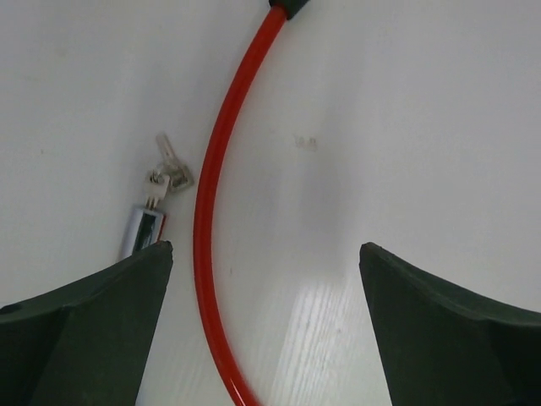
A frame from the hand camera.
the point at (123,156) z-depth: 9.0 inches.
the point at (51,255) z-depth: 9.1 inches.
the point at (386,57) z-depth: 8.8 inches.
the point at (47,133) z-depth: 9.1 inches.
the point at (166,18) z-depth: 9.0 inches.
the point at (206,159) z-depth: 8.7 inches.
